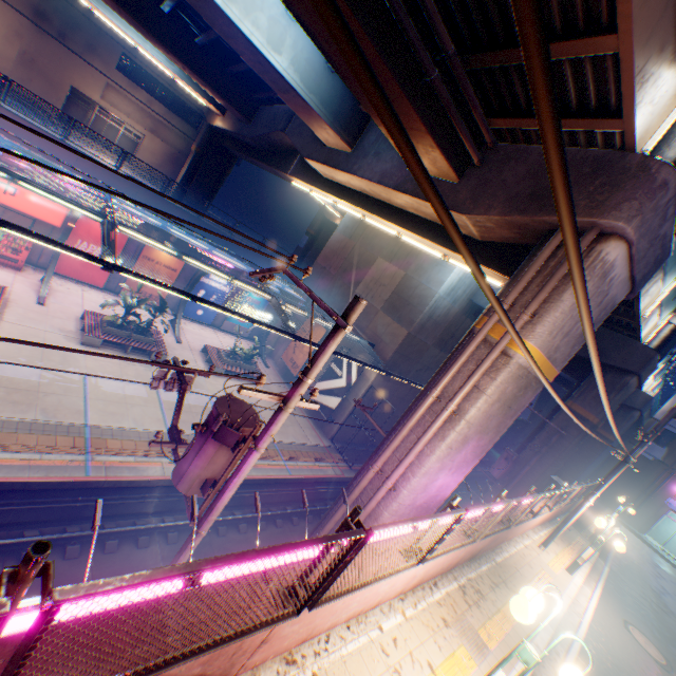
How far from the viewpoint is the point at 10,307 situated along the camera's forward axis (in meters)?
15.4

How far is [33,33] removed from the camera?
27.8 meters

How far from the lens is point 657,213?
6.99 meters

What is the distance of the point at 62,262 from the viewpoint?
19812 mm

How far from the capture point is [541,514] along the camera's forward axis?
12227 mm

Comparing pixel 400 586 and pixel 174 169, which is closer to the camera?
pixel 400 586

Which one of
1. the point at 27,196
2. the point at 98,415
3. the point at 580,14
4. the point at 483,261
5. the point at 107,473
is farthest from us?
the point at 27,196

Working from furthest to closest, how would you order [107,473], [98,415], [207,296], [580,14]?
[207,296], [98,415], [107,473], [580,14]

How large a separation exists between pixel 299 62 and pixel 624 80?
8.92 meters

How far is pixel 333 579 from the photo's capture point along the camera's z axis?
134 inches

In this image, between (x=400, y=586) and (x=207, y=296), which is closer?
(x=400, y=586)

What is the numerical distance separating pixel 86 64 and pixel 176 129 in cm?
820

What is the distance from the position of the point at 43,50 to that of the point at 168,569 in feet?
145

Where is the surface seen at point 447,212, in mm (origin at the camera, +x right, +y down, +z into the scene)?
(350, -401, 1083)

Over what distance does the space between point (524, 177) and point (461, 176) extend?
1752 millimetres

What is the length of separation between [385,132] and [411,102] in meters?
2.24

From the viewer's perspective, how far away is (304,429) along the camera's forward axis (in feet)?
72.7

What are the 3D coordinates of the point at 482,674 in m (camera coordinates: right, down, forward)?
(2.39, 5.57, 5.59)

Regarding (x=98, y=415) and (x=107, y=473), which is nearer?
(x=107, y=473)

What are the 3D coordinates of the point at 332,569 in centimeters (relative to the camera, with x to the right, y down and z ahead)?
(-6, 224, 327)

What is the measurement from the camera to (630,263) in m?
7.87

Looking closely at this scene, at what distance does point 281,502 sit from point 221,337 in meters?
14.3

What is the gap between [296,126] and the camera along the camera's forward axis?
54.7 feet
